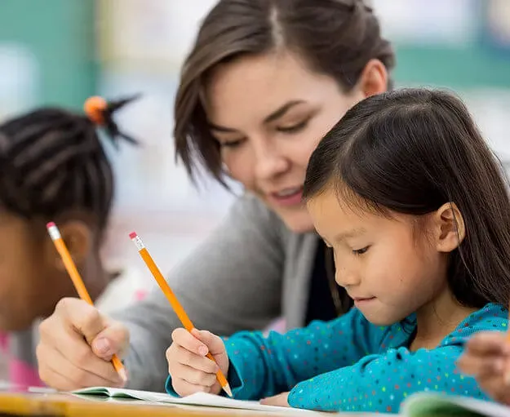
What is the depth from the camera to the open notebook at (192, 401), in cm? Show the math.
Edges: (72, 391), (321, 413)
Real size parallel to the image plane ≈ 21.2 cm
Size in the image = sqrt((321 - 72)^2 + (413 - 391)^2) = 250 px
Focal length ≈ 1730 px
Distance = focal length * real size / size in the image = 1730 * 21.2 / 250 = 146.7 cm
